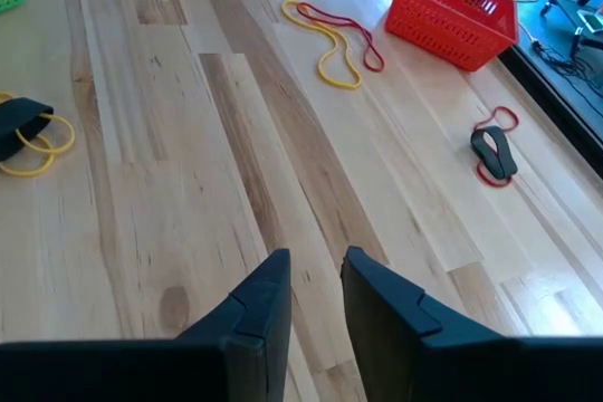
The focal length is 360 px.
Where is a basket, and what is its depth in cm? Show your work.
Location: (465, 29)
Edge pixels: (399, 35), (517, 35)
Span in pixels = 517 - 399 = 118 px
Actual span: about 13.0 cm
Distance from the camera = focal length * actual span / span in pixels = 360 * 13.0 / 118 = 39.7 cm
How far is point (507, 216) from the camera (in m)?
0.330
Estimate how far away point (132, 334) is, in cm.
19.5
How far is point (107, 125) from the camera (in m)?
0.259
